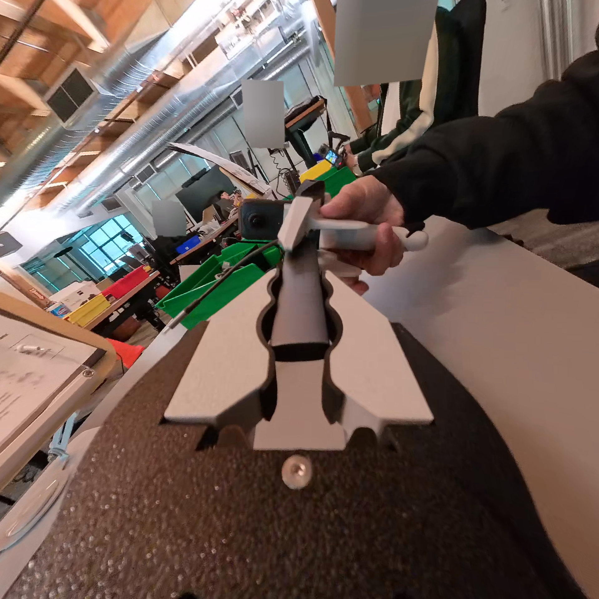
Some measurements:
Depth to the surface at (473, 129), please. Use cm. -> 25.2 centimetres
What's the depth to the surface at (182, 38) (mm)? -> 2814 millimetres
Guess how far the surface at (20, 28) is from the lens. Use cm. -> 208.4 centimetres
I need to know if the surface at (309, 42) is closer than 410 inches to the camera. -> yes
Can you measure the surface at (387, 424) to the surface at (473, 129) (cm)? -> 31.5 centimetres
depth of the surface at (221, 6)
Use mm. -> 2807 millimetres
